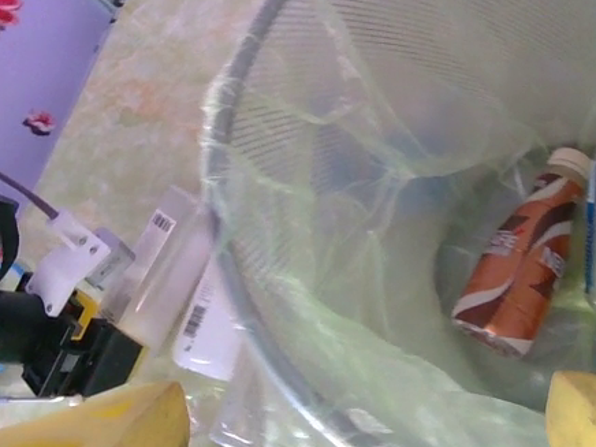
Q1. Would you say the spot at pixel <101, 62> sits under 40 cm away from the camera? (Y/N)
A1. N

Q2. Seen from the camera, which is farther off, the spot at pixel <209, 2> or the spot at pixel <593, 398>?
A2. the spot at pixel <209, 2>

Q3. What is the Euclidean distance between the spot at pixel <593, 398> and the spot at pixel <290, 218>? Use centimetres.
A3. approx. 17 cm

